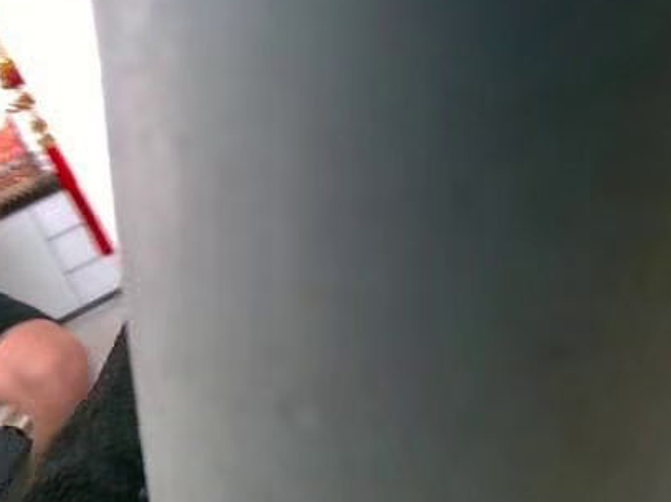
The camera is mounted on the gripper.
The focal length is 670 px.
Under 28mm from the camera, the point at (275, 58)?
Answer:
No.
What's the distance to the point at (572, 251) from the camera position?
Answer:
49mm.
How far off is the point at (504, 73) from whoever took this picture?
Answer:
45mm.
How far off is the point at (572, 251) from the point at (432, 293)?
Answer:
10mm.
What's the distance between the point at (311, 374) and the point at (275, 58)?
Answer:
25mm.
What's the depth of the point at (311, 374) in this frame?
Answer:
54mm.
